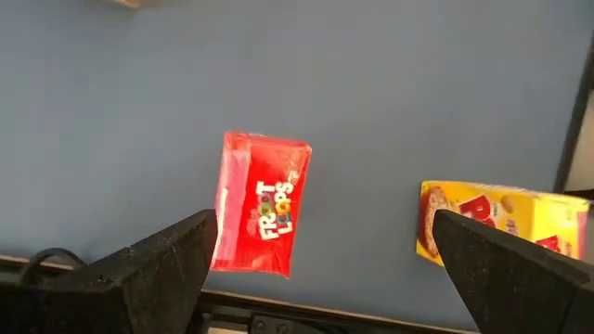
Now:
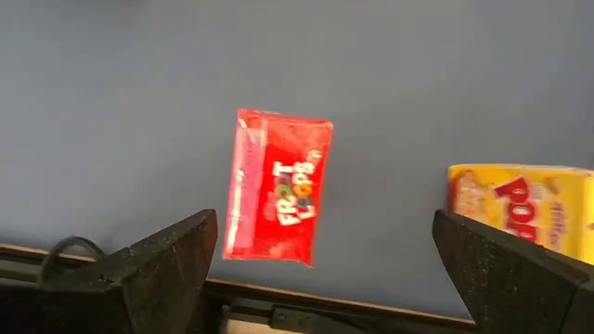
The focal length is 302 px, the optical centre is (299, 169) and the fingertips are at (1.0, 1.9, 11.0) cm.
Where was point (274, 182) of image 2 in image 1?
[257, 200]
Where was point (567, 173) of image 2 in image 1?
[519, 194]
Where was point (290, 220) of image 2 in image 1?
[270, 235]
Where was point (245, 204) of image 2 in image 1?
[229, 220]
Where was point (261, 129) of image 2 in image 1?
[245, 151]
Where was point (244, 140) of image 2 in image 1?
[230, 161]
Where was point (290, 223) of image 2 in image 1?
[270, 237]
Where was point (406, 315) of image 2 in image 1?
[378, 322]
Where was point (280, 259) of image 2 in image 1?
[261, 271]
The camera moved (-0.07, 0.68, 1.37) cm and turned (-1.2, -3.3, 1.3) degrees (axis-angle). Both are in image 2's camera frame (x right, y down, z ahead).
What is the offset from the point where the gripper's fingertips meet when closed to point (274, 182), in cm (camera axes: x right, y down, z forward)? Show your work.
In image 1: (257, 200)
Lens distortion: small
Without the rotation = (257, 200) rotated by (1.2, 3.3, -1.3) degrees = (275, 194)
Shift in y = 194 - 182 = 12 px
Pixels from centre = 194 - 169 = 25 px
Depth = (focal length × move down - pixels from centre × move ahead) / shift = (302 × 0.68 - 25 × 1.37) / 12 = (205.36 - 34.25) / 12 = 171.11 / 12 = 14.3 cm
Right of the camera = (x - centre x) × depth / focal length = (274 - 299) × 14.3 / 302 = -1.2 cm
Down from the camera = (y - centre y) × depth / focal length = (182 - 169) × 14.3 / 302 = 0.6 cm
Offset = (right, down, depth) - fingertips = (-1.2, 0.6, 14.3) - (1.0, 1.9, 11.0) = (-2.2, -1.3, 3.3) cm
Between the fingers? no
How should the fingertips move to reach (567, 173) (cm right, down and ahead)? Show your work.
In image 1: (519, 194)
Lens distortion: small
Without the rotation = (519, 194) rotated by (1.2, 3.3, -1.3) degrees = (547, 183)
Shift in x = 547 - 567 = -20 px
Pixels from centre = 547 - 299 = 248 px
Depth = (focal length × move right - pixels from centre × move ahead) / shift = (302 × (-0.07) - 248 × 1.37) / (-20) = (-21.14 - 339.76) / (-20) = -360.9 / (-20) = 18.0 cm
Right of the camera ≈ 16.2 cm
Down from the camera ≈ 0.2 cm
Offset = (right, down, depth) - fingertips = (16.2, 0.2, 18.0) - (1.0, 1.9, 11.0) = (15.2, -1.7, 7.0) cm
Between the fingers? no
